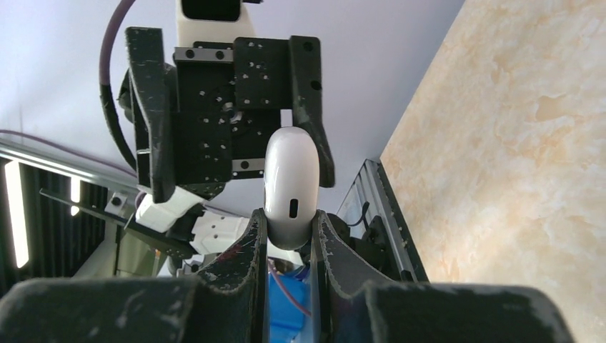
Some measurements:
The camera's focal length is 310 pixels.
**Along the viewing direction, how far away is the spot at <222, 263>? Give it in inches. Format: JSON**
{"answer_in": 3.3}

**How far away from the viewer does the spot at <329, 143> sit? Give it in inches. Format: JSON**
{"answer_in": 30.3}

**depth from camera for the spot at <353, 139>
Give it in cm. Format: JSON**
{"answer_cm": 76.3}

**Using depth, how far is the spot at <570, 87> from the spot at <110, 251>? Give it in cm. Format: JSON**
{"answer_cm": 480.2}

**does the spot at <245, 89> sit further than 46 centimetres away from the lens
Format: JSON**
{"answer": false}

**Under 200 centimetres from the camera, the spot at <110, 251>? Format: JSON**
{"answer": false}

